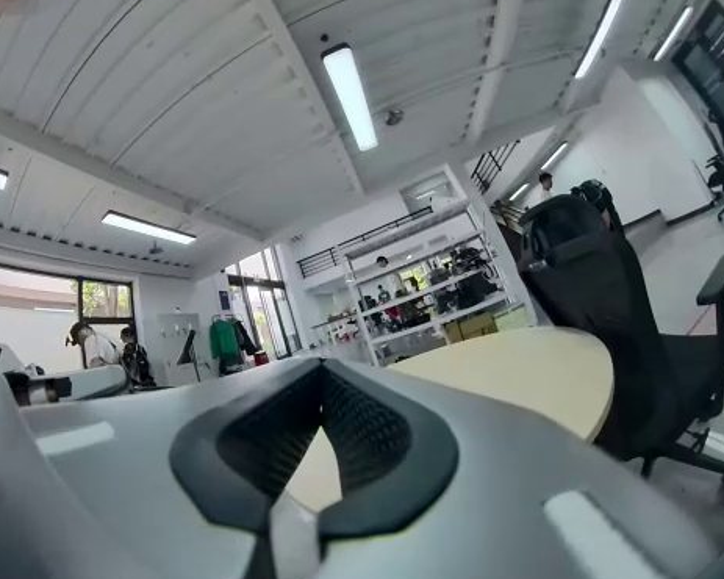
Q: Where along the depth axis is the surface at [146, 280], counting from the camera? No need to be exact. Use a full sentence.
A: The surface at [146, 280] sits 303 centimetres from the camera.
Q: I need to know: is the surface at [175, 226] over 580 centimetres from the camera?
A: Nope
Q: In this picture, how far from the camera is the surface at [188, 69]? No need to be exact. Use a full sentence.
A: The z-distance from the camera to the surface at [188, 69] is 88 centimetres.
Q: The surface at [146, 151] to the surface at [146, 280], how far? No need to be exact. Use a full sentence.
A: The vector from the surface at [146, 151] to the surface at [146, 280] has a length of 269 centimetres.
